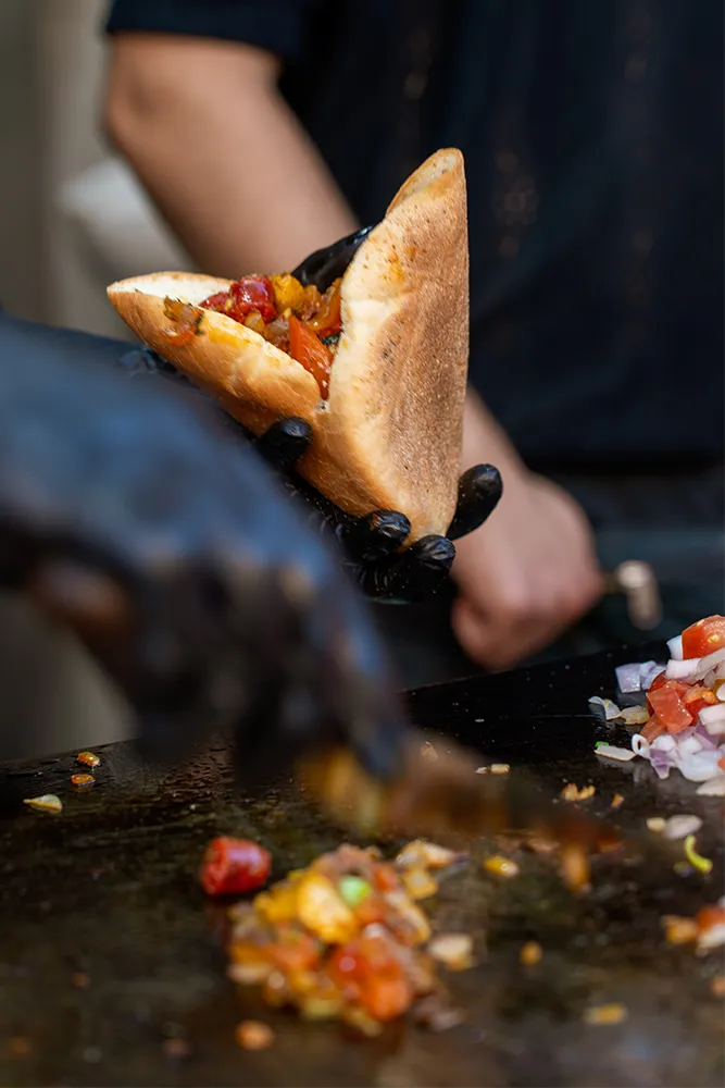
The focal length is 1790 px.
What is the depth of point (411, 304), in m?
0.754
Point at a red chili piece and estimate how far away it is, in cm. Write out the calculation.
Position in the image: (234, 867)
Opposite edges: (200, 874), (271, 861)
Apparent size = √((271 − 200)² + (874 − 861)²) = 72 px
Actual size ≈ 2.6 cm
Distance = focal length × actual size ÷ apparent size = 1790 × 2.6 ÷ 72 = 64.6 cm
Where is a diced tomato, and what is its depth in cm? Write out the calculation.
Position in the image: (310, 354)
Opposite edges: (291, 317), (328, 392)
Apparent size = √((328 − 291)² + (392 − 317)²) = 84 px
Actual size ≈ 3.5 cm
Distance = focal length × actual size ÷ apparent size = 1790 × 3.5 ÷ 84 = 74.6 cm
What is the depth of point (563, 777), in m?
0.734
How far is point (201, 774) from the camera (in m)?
0.741
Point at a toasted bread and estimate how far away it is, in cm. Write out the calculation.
Position in the image: (370, 362)
Opposite edges: (200, 385), (467, 336)
Apparent size = √((467 − 200)² + (385 − 336)²) = 271 px
Actual size ≈ 11.5 cm
Distance = focal length × actual size ÷ apparent size = 1790 × 11.5 ÷ 271 = 76.0 cm
